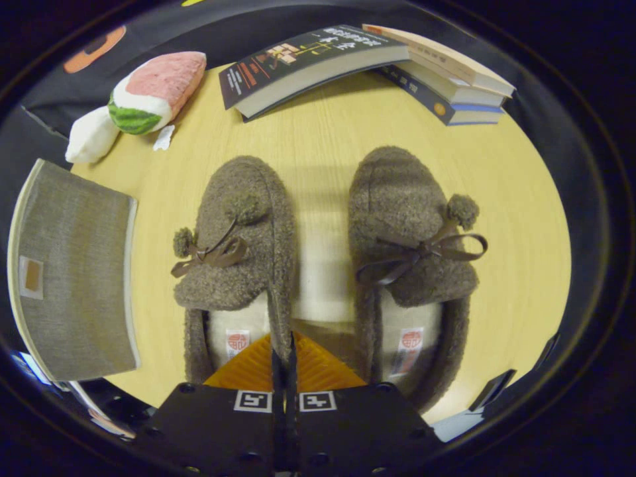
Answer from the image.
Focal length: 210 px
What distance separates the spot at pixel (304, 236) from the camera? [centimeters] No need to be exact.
approx. 18 cm
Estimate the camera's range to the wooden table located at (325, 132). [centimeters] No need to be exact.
approx. 22 cm
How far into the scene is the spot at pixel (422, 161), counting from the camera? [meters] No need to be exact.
approx. 0.20 m
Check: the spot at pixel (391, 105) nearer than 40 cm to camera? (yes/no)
yes
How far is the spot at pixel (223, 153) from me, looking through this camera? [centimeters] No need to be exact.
approx. 22 cm
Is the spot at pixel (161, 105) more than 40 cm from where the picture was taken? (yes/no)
no
